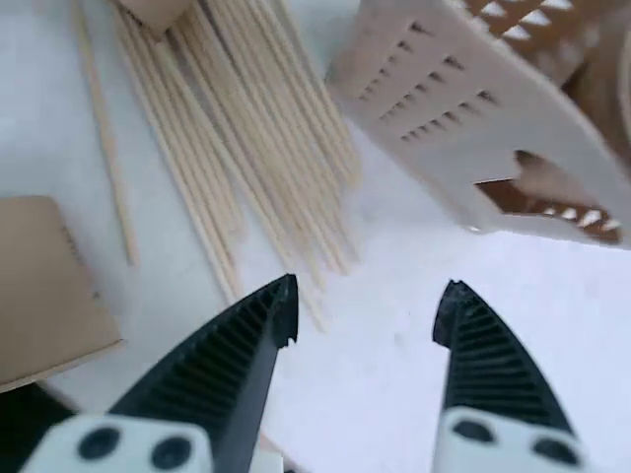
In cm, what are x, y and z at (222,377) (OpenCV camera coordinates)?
(-1.8, 3.1, 9.4)

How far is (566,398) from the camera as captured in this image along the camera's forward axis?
0.969 feet

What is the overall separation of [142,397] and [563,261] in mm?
287

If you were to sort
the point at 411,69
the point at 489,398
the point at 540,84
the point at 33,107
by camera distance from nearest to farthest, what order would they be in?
the point at 489,398, the point at 540,84, the point at 411,69, the point at 33,107

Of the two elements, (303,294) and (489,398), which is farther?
(303,294)

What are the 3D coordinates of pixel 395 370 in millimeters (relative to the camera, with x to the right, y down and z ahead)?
(54, 89, 284)

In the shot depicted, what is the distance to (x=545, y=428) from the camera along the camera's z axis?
0.08 meters

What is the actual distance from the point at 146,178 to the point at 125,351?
104 mm

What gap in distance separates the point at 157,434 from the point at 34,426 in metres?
0.24

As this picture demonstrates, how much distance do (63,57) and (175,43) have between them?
66 millimetres

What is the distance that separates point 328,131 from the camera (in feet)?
0.91

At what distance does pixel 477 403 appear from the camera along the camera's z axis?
0.09 meters

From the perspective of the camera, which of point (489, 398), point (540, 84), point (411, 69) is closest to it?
point (489, 398)

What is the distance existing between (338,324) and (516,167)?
14.8 cm

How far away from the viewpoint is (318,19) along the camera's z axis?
278mm

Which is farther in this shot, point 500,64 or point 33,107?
point 33,107

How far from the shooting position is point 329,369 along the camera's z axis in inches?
11.00

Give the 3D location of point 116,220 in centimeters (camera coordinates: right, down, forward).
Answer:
(-11.5, -0.6, 26.7)

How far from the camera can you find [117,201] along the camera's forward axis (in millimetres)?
267

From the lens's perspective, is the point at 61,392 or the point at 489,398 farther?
the point at 61,392

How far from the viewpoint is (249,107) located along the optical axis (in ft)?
0.90

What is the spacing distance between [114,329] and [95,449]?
0.19 m

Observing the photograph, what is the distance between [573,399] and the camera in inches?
11.64
